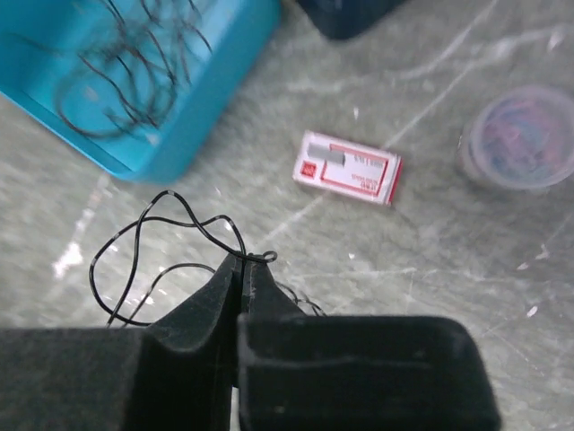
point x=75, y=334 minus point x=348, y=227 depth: -27 cm
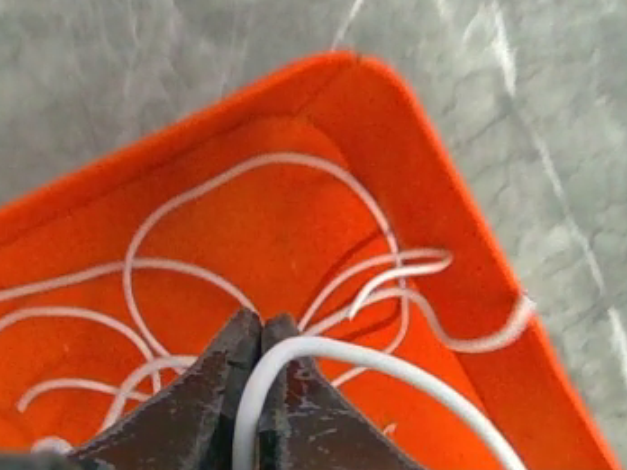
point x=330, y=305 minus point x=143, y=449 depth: 15 cm
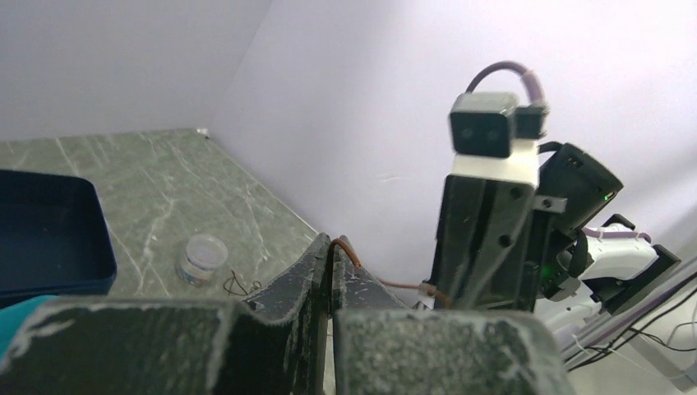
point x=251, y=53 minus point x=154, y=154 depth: 14 cm
